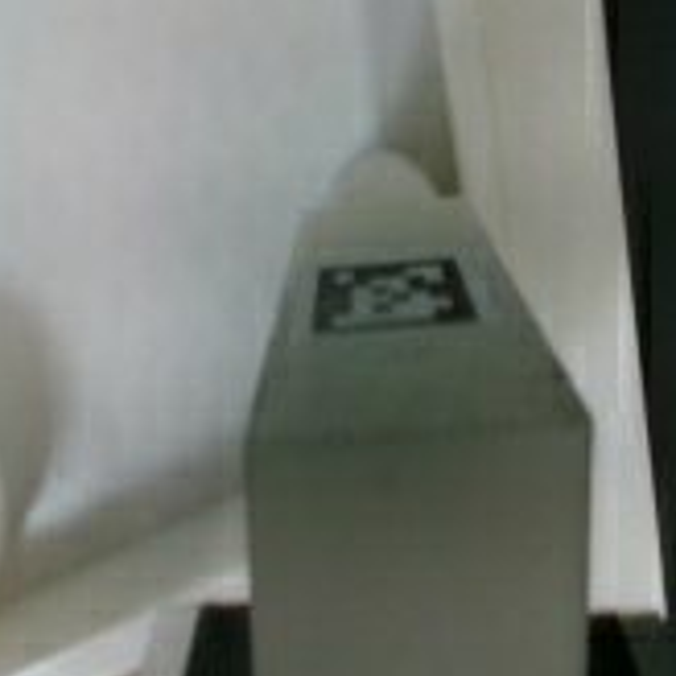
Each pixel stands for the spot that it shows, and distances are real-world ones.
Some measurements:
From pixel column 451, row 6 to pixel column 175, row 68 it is 2.6 inches.
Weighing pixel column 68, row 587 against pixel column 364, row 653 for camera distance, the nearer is pixel column 364, row 653.
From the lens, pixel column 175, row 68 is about 5.8 inches away.
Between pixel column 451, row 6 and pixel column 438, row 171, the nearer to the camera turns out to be pixel column 451, row 6.
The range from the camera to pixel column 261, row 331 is 6.1 inches.
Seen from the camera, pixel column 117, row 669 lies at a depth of 5.6 inches.
